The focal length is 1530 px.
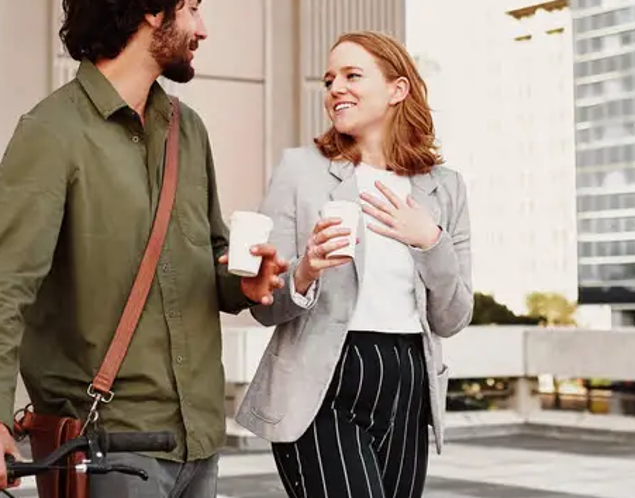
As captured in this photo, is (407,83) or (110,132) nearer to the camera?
(110,132)

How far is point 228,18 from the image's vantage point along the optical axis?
14915mm

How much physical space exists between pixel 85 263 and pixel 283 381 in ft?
2.21

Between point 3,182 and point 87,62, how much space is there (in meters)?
0.34

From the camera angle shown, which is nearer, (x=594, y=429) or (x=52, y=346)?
(x=52, y=346)

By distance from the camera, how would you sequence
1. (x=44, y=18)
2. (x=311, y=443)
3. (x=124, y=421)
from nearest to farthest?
1. (x=124, y=421)
2. (x=311, y=443)
3. (x=44, y=18)

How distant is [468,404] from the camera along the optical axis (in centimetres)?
1560

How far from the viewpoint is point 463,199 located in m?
3.73

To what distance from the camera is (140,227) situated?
9.61 ft

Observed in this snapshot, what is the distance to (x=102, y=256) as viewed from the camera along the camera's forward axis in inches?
114

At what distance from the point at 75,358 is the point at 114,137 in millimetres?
435

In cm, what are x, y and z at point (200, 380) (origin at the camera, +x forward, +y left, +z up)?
(295, 22, -25)

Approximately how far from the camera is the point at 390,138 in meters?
3.67

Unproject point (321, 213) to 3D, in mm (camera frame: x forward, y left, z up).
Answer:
(3201, -9, 75)

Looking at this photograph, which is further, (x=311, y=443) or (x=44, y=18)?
(x=44, y=18)

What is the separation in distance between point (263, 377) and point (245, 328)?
10372 mm

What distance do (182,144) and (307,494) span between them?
837mm

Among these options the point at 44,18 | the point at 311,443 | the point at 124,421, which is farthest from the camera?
the point at 44,18

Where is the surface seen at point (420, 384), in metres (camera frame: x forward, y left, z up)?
(3.50, -0.23, -0.31)

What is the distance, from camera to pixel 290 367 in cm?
336

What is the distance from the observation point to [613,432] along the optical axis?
14463 millimetres

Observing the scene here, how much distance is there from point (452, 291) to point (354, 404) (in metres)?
0.35

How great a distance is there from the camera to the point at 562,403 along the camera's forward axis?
15459mm
